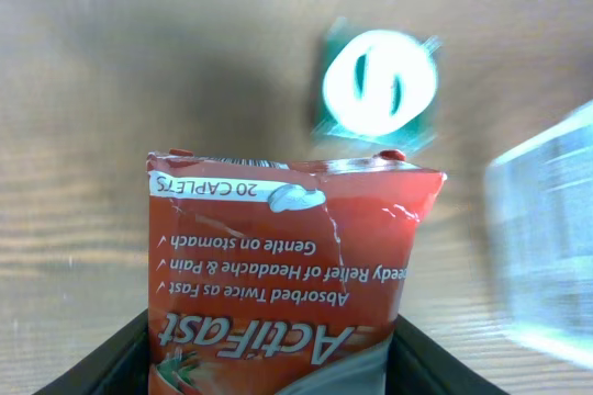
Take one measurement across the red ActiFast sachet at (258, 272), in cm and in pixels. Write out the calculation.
Real span ≈ 5.3 cm
Opposite edges: (149, 272), (406, 272)
Apparent span = 406 − 149 = 257 px
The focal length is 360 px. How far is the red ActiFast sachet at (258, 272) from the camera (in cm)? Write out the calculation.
Distance = focal length × real span ÷ apparent span = 360 × 5.3 ÷ 257 = 7.4 cm
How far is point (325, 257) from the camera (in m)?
0.07
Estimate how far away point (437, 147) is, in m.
0.23
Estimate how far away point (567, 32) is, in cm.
24.6
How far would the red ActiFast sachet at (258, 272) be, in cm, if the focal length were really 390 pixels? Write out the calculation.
Distance = focal length × real span ÷ apparent span = 390 × 5.3 ÷ 257 = 8.0 cm
